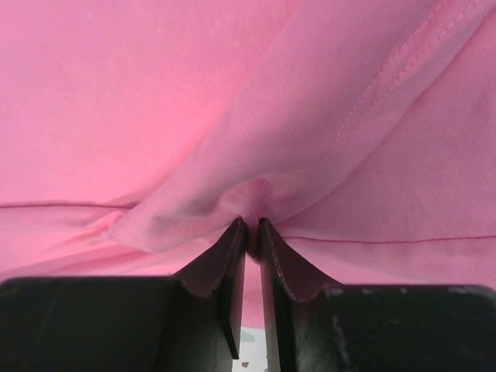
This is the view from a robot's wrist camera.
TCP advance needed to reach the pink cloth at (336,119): 2 cm
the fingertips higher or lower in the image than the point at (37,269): higher
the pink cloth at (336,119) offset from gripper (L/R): 3 cm to the right
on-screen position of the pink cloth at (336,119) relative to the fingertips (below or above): above
